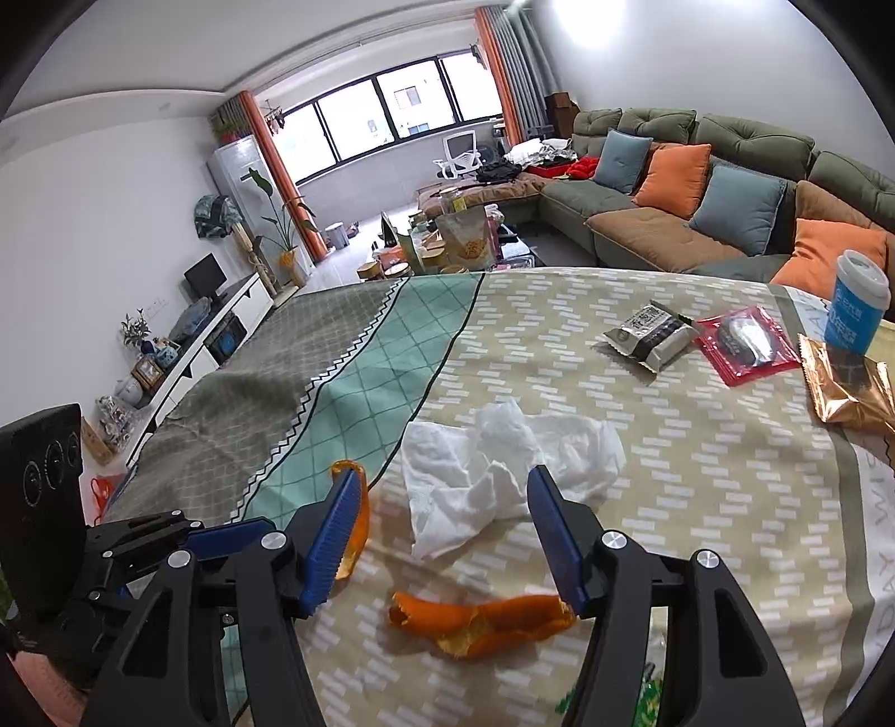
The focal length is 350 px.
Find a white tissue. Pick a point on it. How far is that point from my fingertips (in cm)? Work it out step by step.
Where the fingertips would meet: at (444, 480), depth ≈ 12.9 cm
White tissue: at (464, 478), depth ≈ 14.6 cm
Ahead = object depth - fingertip depth = 14.6 - 12.9 = 1.7 cm
Right of the fingertips ≈ 0.9 cm
Down from the fingertips ≈ 0.4 cm
Total distance = √(ahead² + right² + down²) = √(1.7² + 0.9² + 0.4²) = 2.0 cm
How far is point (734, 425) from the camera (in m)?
0.13
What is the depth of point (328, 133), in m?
3.50
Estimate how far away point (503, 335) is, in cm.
24.2
